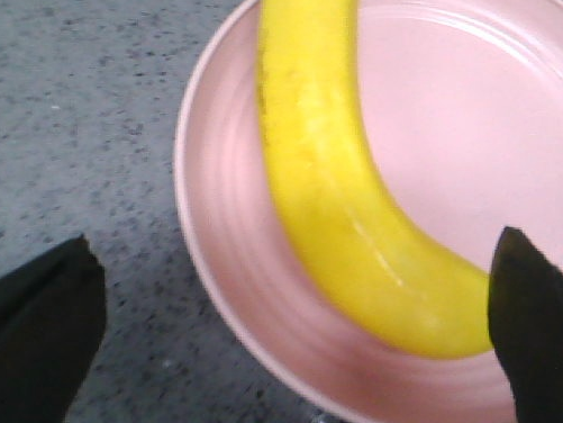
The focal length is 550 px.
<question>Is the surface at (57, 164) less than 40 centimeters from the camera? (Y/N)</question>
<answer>Y.</answer>
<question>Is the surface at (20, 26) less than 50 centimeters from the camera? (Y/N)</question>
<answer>Y.</answer>
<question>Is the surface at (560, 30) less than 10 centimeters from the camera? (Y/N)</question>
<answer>N.</answer>
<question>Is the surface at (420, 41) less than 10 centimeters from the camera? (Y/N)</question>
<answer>N.</answer>
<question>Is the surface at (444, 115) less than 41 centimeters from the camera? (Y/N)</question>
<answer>Y.</answer>
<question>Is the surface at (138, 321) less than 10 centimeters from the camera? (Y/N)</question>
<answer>N.</answer>
